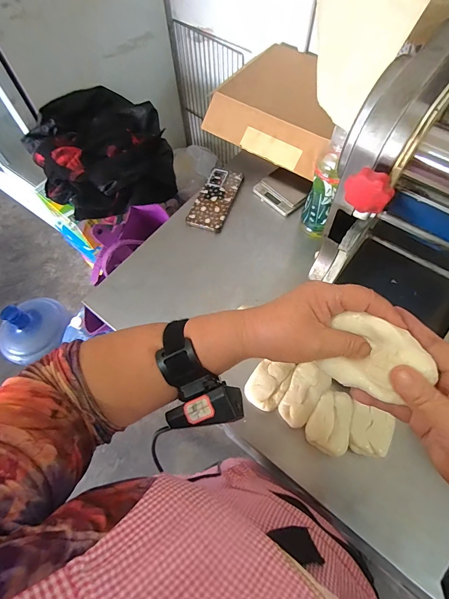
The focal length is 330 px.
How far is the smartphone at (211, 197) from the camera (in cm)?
71.9
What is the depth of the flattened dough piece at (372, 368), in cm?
26.9
